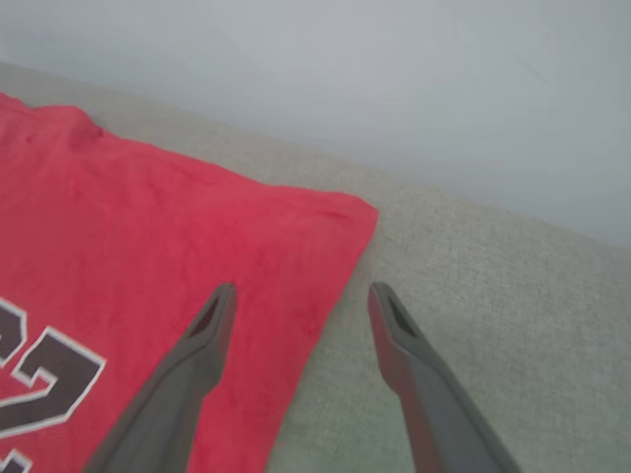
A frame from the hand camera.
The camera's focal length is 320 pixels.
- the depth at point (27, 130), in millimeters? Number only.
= 253
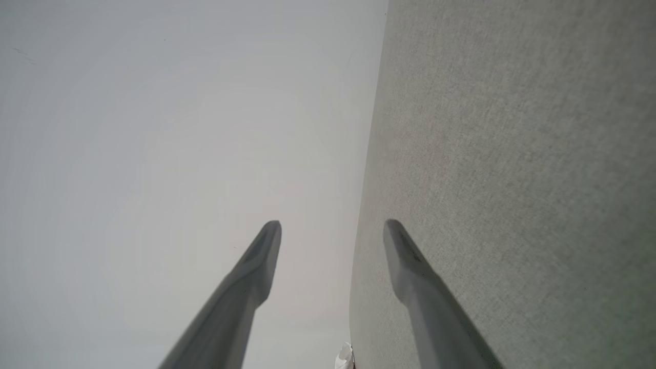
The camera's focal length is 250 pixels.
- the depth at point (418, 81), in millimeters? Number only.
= 217
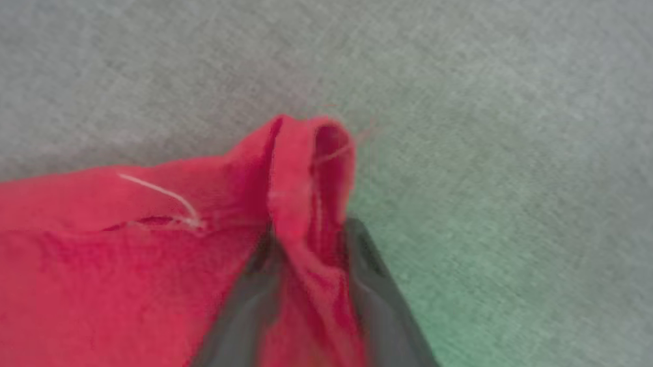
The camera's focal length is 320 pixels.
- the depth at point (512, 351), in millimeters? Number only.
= 110
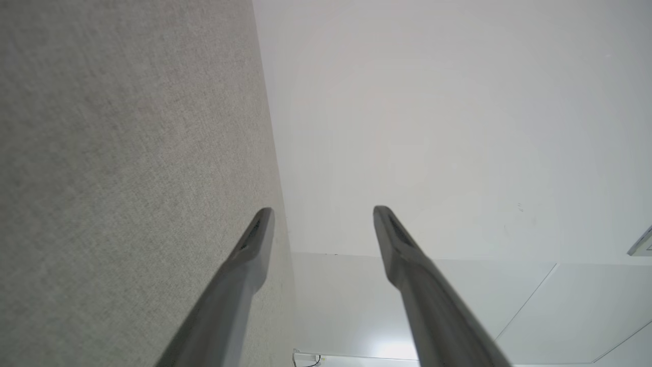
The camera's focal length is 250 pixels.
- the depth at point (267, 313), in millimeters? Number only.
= 348
